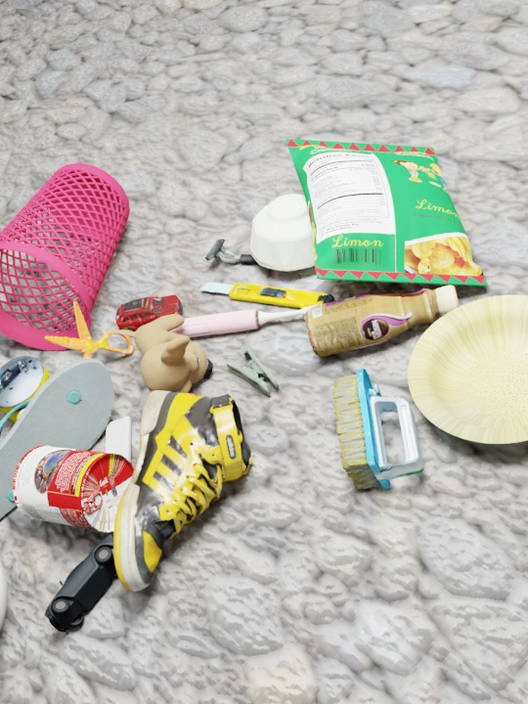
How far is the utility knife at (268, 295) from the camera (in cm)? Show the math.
Edges: (201, 286), (330, 301)
Real span across the view: about 16.5 cm
Apparent span = sqrt((330 - 201)^2 + (301 - 286)^2) = 130 px
Focal length: about 900 px
Depth = focal length * real span / apparent span = 900 * 16.5 / 130 = 114.2 cm
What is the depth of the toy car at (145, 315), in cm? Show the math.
Edges: (116, 321), (178, 298)
Real span across the view: about 8.9 cm
Apparent span = sqrt((178 - 116)^2 + (321 - 298)^2) = 66 px
Depth = focal length * real span / apparent span = 900 * 8.9 / 66 = 121.4 cm
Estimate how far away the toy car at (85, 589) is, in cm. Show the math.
Edges: (112, 538), (51, 624)
Real span across the view: about 11.3 cm
Apparent span = sqrt((112 - 51)^2 + (624 - 538)^2) = 105 px
Depth = focal length * real span / apparent span = 900 * 11.3 / 105 = 96.9 cm
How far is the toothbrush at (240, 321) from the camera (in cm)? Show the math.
Edges: (173, 330), (305, 313)
Real span across the view: about 16.6 cm
Apparent span = sqrt((305 - 173)^2 + (330 - 313)^2) = 133 px
Depth = focal length * real span / apparent span = 900 * 16.6 / 133 = 112.3 cm
